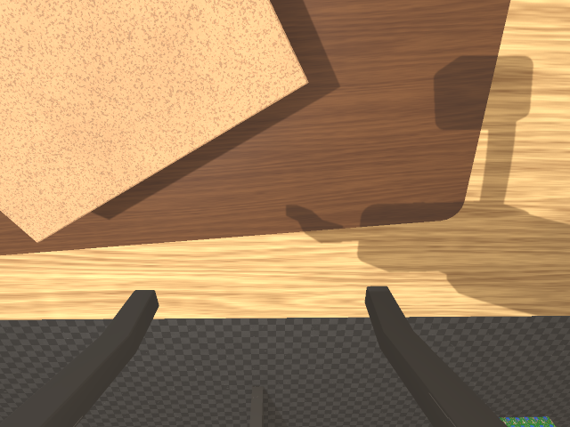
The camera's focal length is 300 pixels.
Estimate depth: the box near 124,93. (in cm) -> approx. 16.2 cm
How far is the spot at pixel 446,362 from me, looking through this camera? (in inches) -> approx. 55.4 in
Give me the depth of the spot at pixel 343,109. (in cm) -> approx. 22.1 cm
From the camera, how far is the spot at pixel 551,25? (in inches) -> approx. 7.9 in
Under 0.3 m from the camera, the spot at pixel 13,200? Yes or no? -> yes
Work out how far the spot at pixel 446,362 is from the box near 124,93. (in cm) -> approx. 168.2 cm
